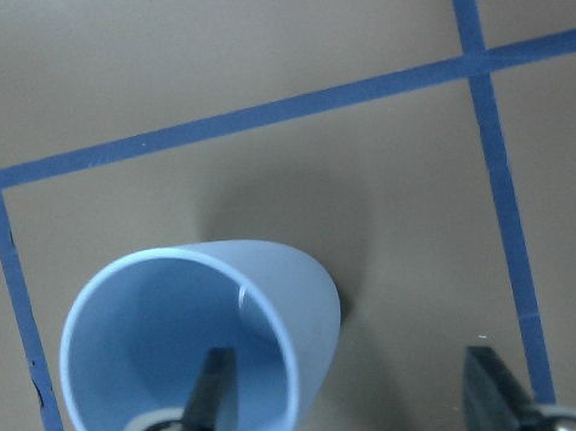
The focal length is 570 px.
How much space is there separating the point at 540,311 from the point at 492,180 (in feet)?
0.208

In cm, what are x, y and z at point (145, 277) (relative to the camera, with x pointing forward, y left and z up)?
(20.1, 5.0, -2.2)

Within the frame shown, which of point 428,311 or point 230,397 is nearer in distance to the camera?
point 230,397

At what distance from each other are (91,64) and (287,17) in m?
0.095

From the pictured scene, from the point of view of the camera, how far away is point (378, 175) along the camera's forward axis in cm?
25.8

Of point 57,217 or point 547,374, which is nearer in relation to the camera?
point 547,374

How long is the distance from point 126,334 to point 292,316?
0.211ft

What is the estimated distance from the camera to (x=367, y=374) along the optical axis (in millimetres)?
264

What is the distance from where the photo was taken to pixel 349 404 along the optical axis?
0.873 feet

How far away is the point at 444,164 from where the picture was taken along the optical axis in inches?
9.99

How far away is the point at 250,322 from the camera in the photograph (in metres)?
0.266

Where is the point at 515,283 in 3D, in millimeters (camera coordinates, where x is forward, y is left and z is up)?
(252, -103, -31)

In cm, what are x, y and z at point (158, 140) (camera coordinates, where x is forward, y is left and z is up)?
(27.1, 6.1, 3.5)

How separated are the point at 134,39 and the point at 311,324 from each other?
0.162 m

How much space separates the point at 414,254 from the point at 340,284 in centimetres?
3.7

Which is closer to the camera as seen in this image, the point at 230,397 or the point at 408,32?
the point at 230,397

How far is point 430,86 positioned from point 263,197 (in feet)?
0.296

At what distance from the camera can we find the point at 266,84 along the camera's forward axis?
26.3cm

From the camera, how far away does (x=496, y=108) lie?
24.9cm

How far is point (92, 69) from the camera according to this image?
274 millimetres

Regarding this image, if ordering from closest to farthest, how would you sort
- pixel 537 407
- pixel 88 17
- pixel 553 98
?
1. pixel 537 407
2. pixel 553 98
3. pixel 88 17

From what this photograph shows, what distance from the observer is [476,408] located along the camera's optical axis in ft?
0.477

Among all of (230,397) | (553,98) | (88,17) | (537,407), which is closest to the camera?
(537,407)
